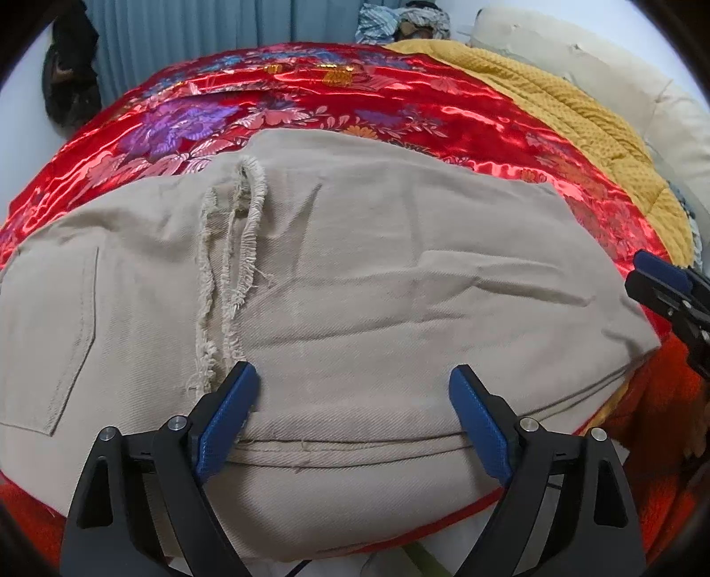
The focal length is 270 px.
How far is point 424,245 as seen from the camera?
0.15 m

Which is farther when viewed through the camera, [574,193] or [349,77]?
[349,77]

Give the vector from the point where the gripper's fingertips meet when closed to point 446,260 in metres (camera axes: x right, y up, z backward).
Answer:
(0.053, 0.054, -0.017)

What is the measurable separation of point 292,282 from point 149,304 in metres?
0.08

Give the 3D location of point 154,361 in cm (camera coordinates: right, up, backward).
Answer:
(-8.7, -2.9, -9.6)

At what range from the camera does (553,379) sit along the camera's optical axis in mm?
113

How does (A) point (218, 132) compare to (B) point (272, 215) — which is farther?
(A) point (218, 132)

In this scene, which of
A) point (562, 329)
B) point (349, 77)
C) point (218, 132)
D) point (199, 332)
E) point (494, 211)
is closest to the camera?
point (199, 332)

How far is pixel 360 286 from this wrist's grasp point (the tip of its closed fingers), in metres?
0.04

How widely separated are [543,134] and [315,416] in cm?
61.1

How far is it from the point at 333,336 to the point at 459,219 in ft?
0.39

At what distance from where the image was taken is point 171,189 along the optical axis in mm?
154

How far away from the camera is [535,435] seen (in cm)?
6.2

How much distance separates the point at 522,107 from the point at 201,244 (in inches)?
32.13

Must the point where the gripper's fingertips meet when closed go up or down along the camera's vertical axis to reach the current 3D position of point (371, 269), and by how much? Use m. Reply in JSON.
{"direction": "up", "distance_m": 0.048}

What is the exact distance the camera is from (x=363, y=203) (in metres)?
0.16

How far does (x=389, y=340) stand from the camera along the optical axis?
11.9cm

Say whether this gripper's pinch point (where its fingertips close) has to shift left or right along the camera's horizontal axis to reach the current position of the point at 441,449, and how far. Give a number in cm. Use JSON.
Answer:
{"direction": "right", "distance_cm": 3.7}

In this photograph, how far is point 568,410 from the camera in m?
0.10

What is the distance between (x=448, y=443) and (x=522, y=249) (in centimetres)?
13.9

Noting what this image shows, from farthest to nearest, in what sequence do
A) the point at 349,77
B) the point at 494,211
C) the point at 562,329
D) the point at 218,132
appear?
the point at 349,77 → the point at 218,132 → the point at 494,211 → the point at 562,329

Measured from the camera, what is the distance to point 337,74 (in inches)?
14.17

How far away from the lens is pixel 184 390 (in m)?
0.10

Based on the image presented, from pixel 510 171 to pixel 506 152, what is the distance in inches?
2.26

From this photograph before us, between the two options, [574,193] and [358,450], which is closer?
[358,450]

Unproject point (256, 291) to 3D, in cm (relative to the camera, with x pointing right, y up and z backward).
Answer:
(-4.5, 0.1, -12.4)

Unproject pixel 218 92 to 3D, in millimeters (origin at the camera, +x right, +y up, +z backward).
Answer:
(-201, 306, -296)
